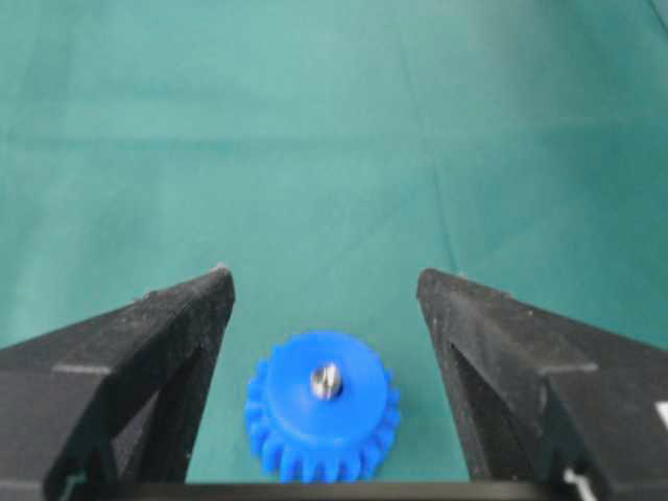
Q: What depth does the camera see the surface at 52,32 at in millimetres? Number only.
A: 431
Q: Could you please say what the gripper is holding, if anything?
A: The gripper doesn't appear to be holding anything, as its fingers are open.
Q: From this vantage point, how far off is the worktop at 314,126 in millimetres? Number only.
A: 407
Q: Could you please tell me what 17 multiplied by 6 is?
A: It's 102
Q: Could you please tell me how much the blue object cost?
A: I'm sorry, but the photo can't show what it cost.
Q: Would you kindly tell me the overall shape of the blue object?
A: Round, with a toothed edge
